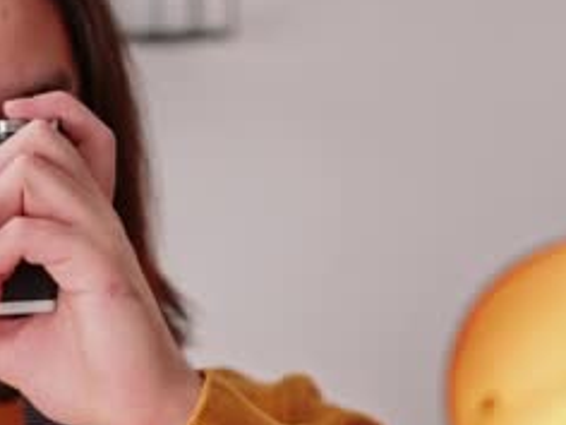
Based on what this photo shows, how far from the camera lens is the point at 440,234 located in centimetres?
188

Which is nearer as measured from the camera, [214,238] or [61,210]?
[61,210]

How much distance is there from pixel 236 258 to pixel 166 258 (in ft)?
0.26

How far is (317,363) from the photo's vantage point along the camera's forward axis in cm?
183

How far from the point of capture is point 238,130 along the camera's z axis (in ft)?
5.82

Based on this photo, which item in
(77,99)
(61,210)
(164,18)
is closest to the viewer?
(61,210)

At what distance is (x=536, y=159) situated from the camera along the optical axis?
6.30 ft

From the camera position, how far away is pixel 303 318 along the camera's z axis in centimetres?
183

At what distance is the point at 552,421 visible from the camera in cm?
151

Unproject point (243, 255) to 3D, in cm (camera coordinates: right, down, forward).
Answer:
(-4, 5, 179)

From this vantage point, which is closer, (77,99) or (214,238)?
(77,99)

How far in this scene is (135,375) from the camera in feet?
2.70

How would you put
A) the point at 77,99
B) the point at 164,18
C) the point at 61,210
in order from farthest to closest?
the point at 164,18, the point at 77,99, the point at 61,210

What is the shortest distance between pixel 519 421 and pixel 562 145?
516 millimetres

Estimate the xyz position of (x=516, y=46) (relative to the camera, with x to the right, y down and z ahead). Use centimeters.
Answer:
(27, -19, 190)

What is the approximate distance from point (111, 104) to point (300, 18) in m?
0.76

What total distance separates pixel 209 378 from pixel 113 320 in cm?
6

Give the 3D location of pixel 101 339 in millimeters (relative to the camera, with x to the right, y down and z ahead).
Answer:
(-91, 64, 833)

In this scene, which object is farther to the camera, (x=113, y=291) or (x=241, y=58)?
(x=241, y=58)

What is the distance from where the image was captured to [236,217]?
178 cm

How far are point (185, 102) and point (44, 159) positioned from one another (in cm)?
93

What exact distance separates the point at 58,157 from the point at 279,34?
3.22 ft

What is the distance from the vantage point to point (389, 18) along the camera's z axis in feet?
6.03
